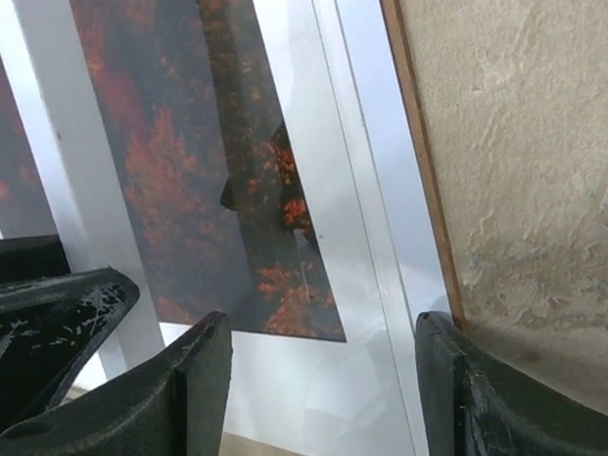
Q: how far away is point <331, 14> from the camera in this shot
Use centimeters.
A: 13.9cm
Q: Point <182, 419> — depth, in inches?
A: 3.8in
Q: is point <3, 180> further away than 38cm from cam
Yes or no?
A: No
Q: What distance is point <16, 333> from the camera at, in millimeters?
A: 150mm
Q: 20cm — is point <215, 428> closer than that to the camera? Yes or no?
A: Yes
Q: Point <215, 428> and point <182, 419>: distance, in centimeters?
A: 3.2cm
